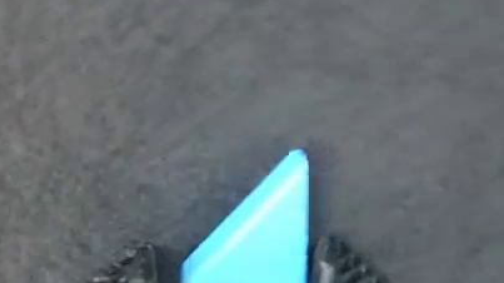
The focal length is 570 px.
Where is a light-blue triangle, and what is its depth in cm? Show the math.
Location: (259, 262)
Opposite edges: (186, 257), (308, 257)
Size in pixels = 308 - 186 = 122 px
True size ≈ 2.5 cm
Depth = focal length * true size / size in pixels = 570 * 2.5 / 122 = 11.7 cm
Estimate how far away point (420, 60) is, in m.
0.106
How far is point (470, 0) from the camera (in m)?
0.102
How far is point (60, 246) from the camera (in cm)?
11.6
